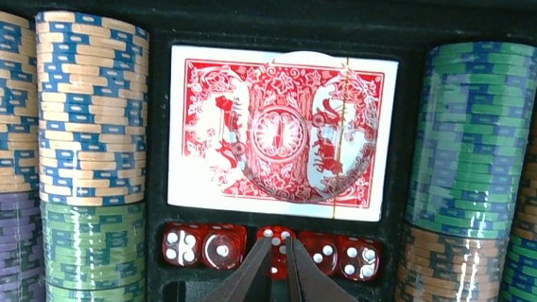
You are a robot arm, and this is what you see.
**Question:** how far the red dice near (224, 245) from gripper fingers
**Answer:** Looks like 0.026 metres.

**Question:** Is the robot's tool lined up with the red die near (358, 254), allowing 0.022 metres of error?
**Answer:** no

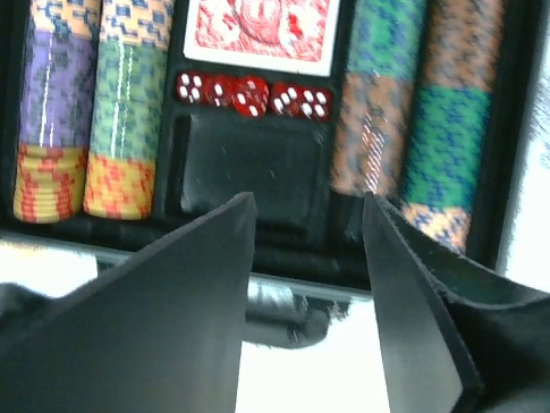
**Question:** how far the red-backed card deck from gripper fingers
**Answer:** Looks like 0.156 metres.

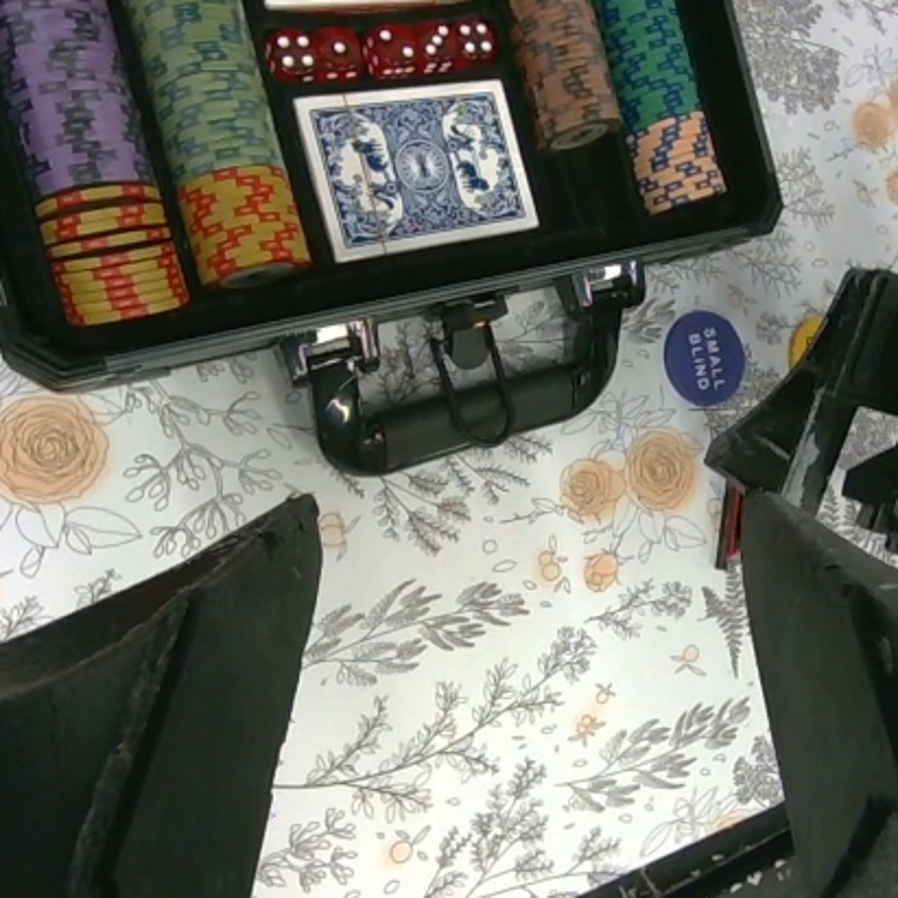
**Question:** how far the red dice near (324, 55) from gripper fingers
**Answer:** Looks like 0.257 metres.

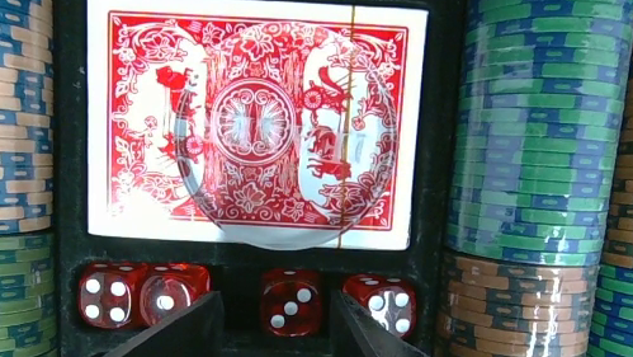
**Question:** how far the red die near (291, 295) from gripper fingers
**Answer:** Looks like 0.007 metres.

